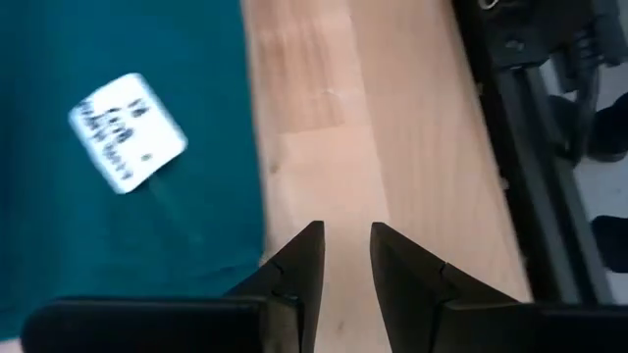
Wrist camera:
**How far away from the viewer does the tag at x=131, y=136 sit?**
approx. 14.4cm

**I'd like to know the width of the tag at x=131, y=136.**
approx. 4.0cm

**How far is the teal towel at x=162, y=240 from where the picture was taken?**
approx. 13.4cm

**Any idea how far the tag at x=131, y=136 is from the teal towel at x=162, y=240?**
approx. 5.0cm

